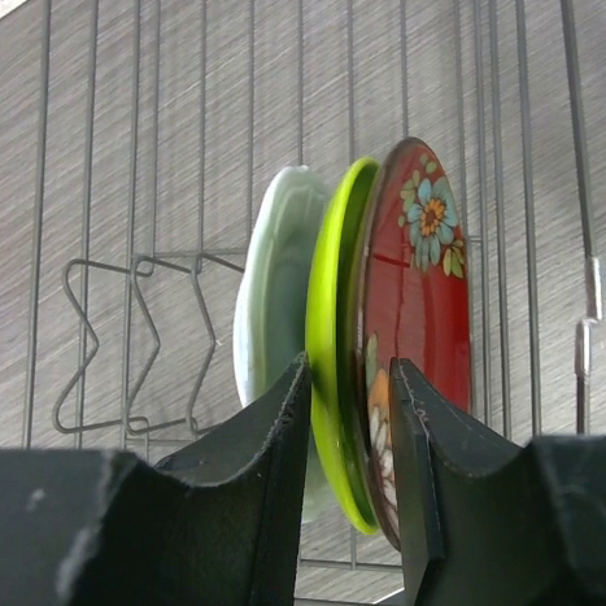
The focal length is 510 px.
What is the depth gap between the gripper fingertips and the red plate located at (414, 287), along the approach direction only (centimeters)? Answer: approx. 5.9 centimeters
how far left-right is the red plate located at (414, 287) relative to the hand
Measure in centimeters. Answer: 2.4 centimeters to the right
What advance is still needed to bring the fingertips level with the white plate located at (270, 309) (centimeters)? Answer: approx. 2.1 centimeters
State whether the white plate located at (270, 309) appears left or right of the gripper. Answer: left
Give the lateral move that would center the gripper on the green plate located at (334, 277). Measure in centimeters. Answer: 0.6 centimeters to the left
